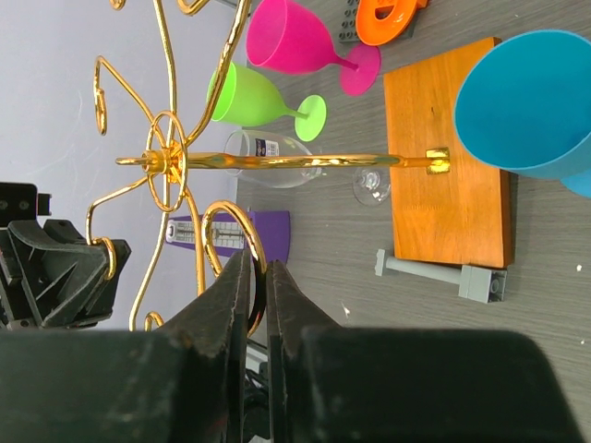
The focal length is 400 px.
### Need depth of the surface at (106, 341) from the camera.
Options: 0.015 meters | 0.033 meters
0.033 meters

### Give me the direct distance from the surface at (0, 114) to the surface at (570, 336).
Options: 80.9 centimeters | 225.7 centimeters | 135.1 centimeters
80.9 centimeters

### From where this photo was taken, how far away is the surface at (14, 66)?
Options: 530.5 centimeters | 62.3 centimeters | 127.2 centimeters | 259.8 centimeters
62.3 centimeters

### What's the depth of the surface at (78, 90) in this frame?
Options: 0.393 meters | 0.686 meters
0.686 meters

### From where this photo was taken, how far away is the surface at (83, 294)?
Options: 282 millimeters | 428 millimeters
282 millimeters

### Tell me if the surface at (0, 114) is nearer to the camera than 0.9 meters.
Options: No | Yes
Yes

